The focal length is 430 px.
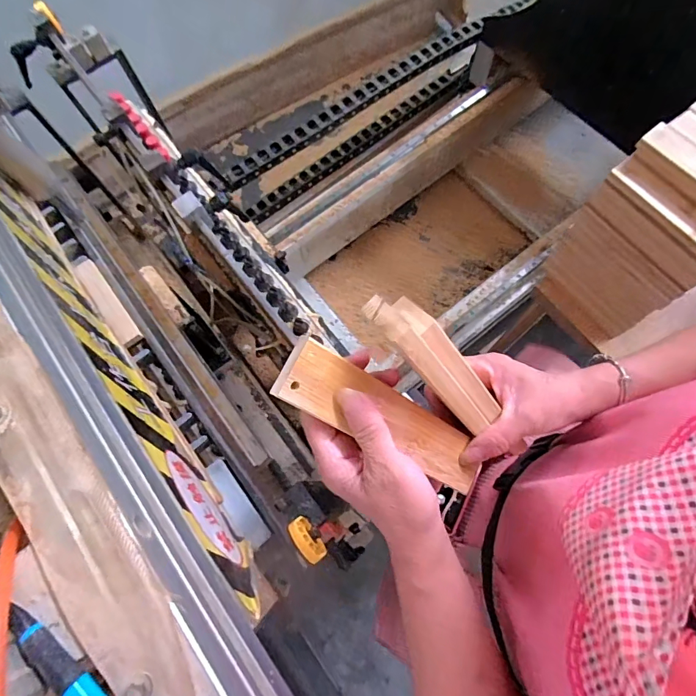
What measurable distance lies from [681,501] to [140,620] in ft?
0.86

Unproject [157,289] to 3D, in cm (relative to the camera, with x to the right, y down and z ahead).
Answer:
(-32.2, -9.9, 72.1)

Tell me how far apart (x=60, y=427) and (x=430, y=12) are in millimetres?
2145

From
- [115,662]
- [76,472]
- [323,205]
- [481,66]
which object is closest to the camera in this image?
[115,662]

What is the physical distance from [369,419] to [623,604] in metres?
0.15

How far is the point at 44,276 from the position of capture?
1.216ft

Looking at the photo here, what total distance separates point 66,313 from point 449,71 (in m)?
1.71

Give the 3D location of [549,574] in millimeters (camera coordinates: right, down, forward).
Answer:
(135, 152, 286)

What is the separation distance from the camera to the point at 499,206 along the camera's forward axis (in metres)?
1.58

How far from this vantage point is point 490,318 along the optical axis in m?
1.21

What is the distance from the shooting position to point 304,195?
4.858 ft

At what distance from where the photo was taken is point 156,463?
0.32 metres

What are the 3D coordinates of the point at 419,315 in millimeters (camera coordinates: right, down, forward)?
(45, -20, 272)

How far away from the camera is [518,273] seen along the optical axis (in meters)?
1.24

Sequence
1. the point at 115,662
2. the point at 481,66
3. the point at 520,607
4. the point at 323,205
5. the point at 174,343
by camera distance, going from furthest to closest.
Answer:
the point at 481,66 → the point at 323,205 → the point at 174,343 → the point at 520,607 → the point at 115,662

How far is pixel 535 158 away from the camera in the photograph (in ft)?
5.55

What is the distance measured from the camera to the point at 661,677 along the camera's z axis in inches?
5.90

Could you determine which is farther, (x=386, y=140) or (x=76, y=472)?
(x=386, y=140)

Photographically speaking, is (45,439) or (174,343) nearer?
(45,439)

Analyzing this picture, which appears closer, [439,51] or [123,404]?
[123,404]

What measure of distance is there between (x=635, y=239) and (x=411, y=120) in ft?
3.88

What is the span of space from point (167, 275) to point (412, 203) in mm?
930

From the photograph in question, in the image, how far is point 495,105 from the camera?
148.2cm
